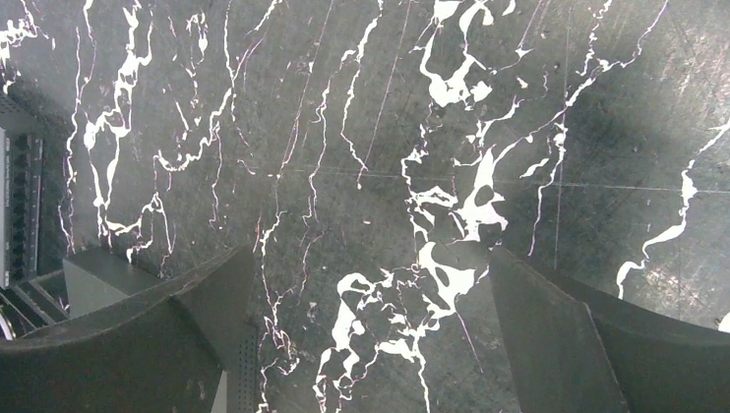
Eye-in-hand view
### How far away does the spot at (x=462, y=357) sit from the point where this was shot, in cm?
19.9

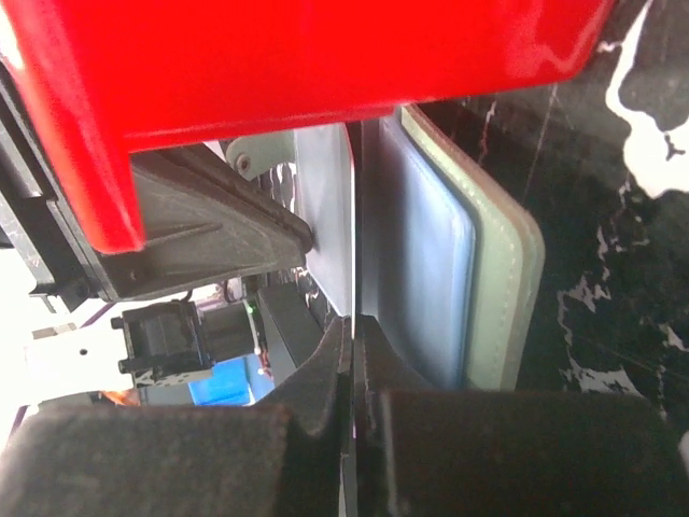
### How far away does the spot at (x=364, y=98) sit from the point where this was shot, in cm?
6.3

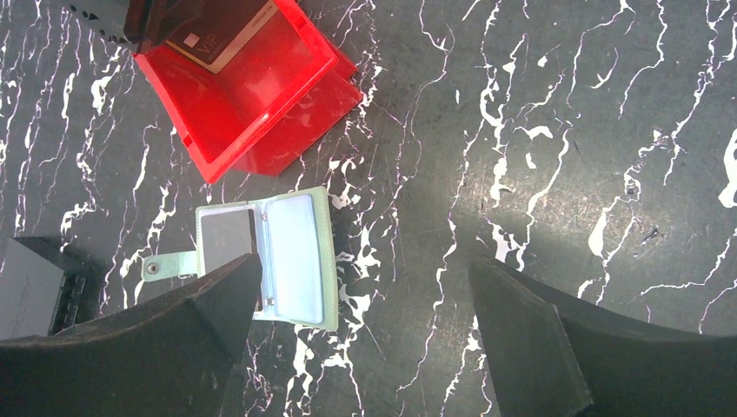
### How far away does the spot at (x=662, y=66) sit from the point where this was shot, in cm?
23.0

